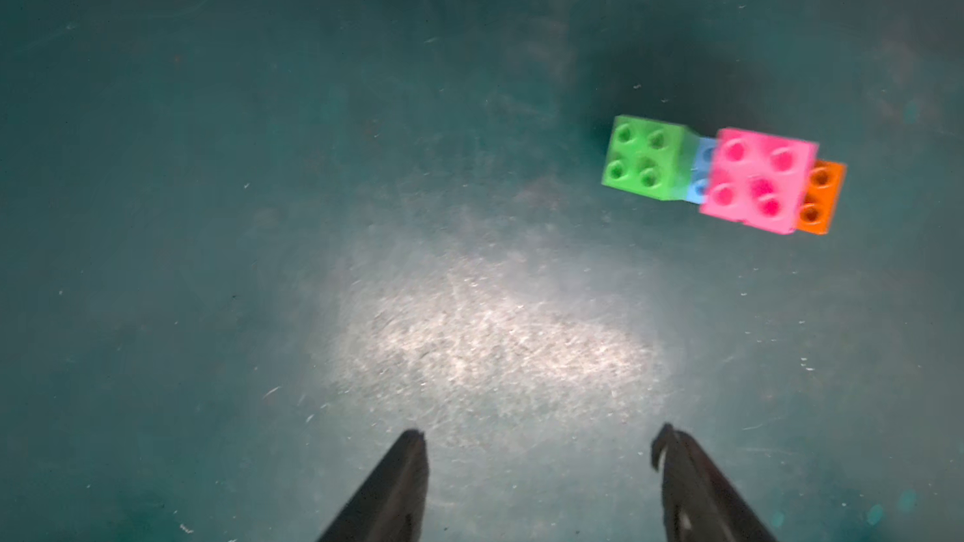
Question: In which direction and by how much should the end effector translate sideways to align with the orange brick located at <828, 172>, in inches?
Answer: right by 5.1

Question: Determine the lateral and vertical displacement of the end effector required to align it with the pink brick located at <759, 176> in the gripper's frame. Answer in inches.
Answer: right by 3.3, up by 0.9

Question: Shift needed to aim at the green brick located at <650, 156>, excluding any forward motion, in inches?
Answer: right by 1.9, up by 0.9

Question: In the direction the gripper is pointing, how far off is the pink brick located at <759, 176>, in inches?
Answer: 3.8

Question: remaining end effector advance to the orange brick located at <828, 172>, in inches?
Answer: 4.8

